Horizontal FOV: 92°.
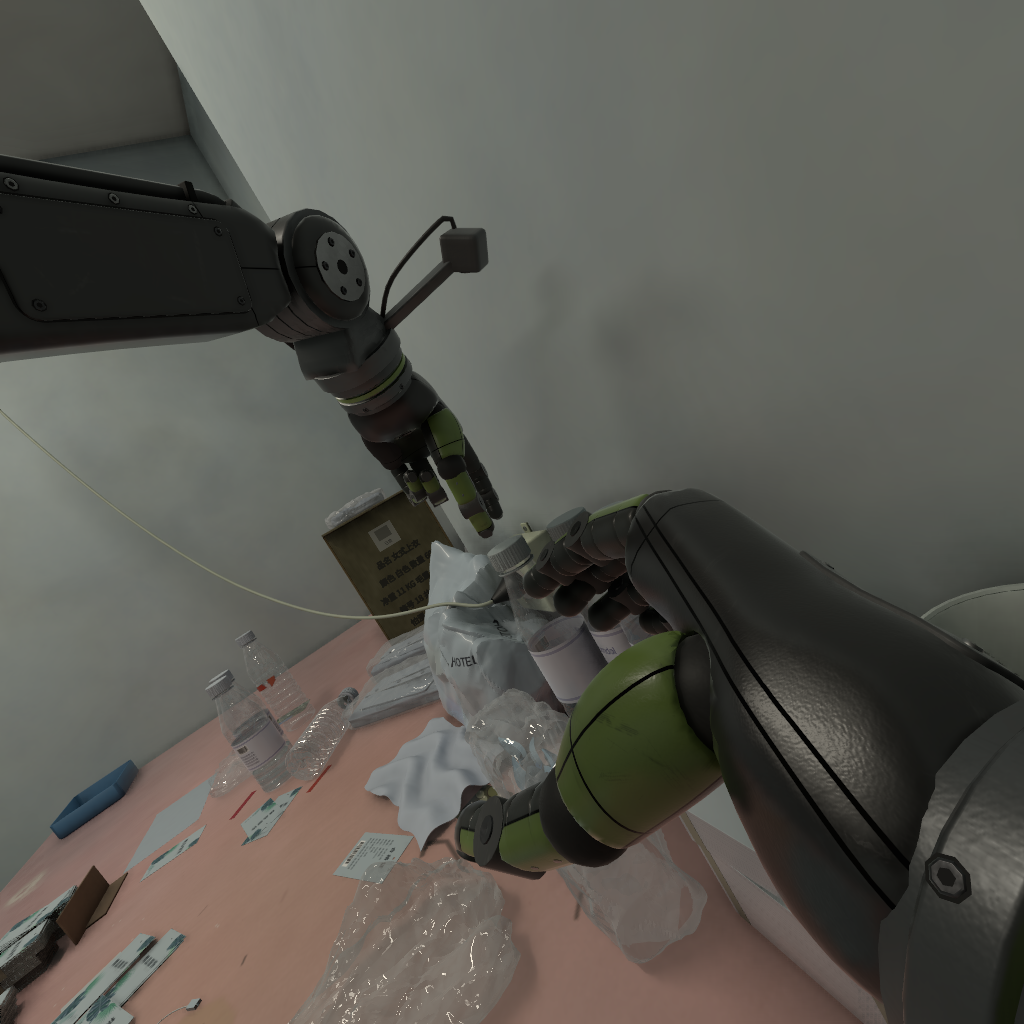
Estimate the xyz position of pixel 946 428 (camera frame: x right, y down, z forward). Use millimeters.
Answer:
(194, -37, 220)

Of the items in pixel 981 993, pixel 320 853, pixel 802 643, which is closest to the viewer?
pixel 981 993

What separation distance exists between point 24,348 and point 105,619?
5.915 ft

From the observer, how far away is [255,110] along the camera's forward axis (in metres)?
0.593

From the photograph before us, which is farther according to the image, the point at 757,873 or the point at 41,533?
the point at 41,533

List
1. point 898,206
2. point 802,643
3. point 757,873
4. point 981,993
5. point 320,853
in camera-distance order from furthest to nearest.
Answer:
point 320,853 > point 757,873 > point 898,206 > point 802,643 > point 981,993

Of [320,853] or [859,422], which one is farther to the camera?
[320,853]

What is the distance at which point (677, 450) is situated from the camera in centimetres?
34.9

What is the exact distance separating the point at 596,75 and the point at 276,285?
0.663 feet

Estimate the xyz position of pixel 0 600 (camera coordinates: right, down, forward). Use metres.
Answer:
(-1.506, 0.261, 1.448)

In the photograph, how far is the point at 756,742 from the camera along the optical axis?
0.071 meters

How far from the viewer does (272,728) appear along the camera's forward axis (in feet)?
2.727

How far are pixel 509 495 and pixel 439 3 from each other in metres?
0.415

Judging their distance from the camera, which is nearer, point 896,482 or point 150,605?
point 896,482

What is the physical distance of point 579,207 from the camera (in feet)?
1.014

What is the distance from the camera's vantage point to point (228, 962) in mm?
486

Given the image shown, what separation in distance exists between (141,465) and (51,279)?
1800mm

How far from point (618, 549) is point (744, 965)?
27.2 centimetres

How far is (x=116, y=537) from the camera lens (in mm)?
1581

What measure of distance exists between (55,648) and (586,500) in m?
1.824

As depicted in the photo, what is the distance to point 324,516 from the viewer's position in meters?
1.858

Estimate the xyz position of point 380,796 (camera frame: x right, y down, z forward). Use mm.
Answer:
(-166, 359, 621)

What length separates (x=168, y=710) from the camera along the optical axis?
1.589 meters
